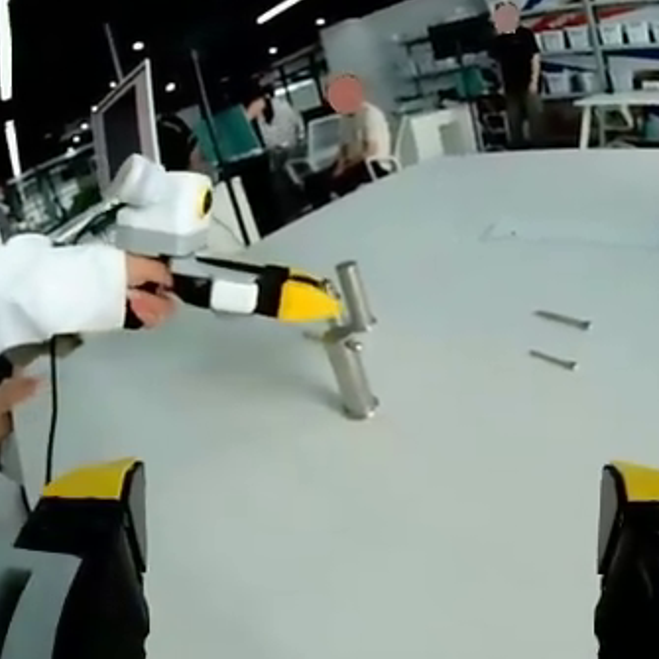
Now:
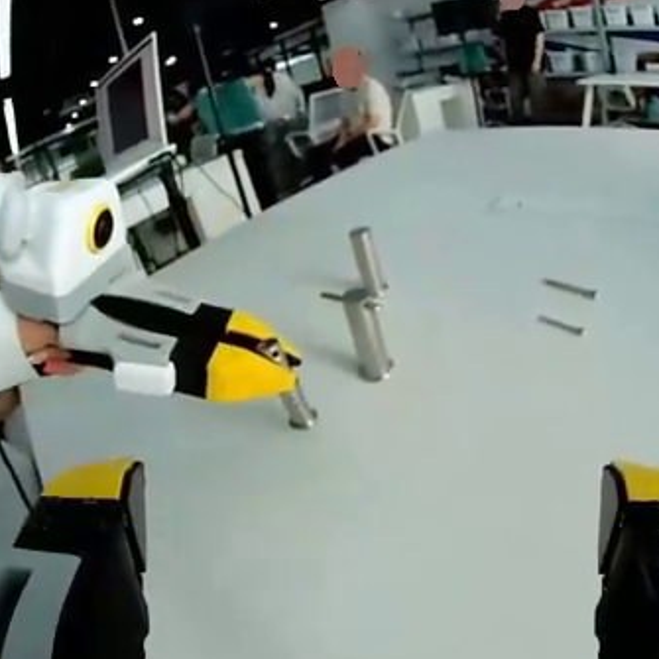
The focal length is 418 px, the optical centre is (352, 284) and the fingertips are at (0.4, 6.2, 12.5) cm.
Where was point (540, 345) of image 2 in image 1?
[530, 379]
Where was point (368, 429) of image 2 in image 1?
[355, 464]
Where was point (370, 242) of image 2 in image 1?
[357, 277]
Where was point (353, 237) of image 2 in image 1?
[339, 270]
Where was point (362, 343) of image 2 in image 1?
[345, 382]
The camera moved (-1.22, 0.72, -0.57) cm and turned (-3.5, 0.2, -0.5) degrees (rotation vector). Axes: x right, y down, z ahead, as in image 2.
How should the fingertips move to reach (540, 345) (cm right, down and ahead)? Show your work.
Same point in image 1: (530, 379)
Lens distortion: significant, but it mostly cancels in the depth
Without the rotation = (530, 379) rotated by (3.5, -0.2, 0.5) degrees = (525, 354)
Shift in x = 525 - 540 = -15 px
Pixels from centre = 525 - 352 = 173 px
Depth = (focal length * move right - pixels from centre * move ahead) / shift = (418 * (-1.22) - 173 * (-0.57)) / (-15) = (-509.96 - (-98.61)) / (-15) = -411.35 / (-15) = 27.4 cm
Right of the camera ≈ 13.4 cm
Down from the camera ≈ 4.3 cm
Offset = (right, down, depth) - fingertips = (13.4, 4.3, 27.4) - (0.4, 6.2, 12.5) = (13.0, -1.9, 14.9) cm
Would closing now pinch that exact spot? no
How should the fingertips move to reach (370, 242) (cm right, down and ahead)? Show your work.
Same point in image 1: (357, 277)
Lens distortion: small
Without the rotation = (357, 277) rotated by (3.5, -0.2, 0.5) degrees = (356, 251)
Shift in x = 356 - 370 = -14 px
Pixels from centre = 356 - 352 = 4 px
Depth = (focal length * move right - pixels from centre * move ahead) / shift = (418 * (-1.22) - 4 * (-0.57)) / (-14) = (-509.96 - (-2.28)) / (-14) = -507.68 / (-14) = 36.3 cm
Right of the camera = (x - centre x) * depth / focal length = (370 - 352) * 36.3 / 418 = 1.6 cm
Down from the camera = (y - centre y) * depth / focal length = (242 - 284) * 36.3 / 418 = -3.6 cm
Offset = (right, down, depth) - fingertips = (1.6, -3.6, 36.3) - (0.4, 6.2, 12.5) = (1.2, -9.8, 23.8) cm
Would closing now pinch that exact spot? no
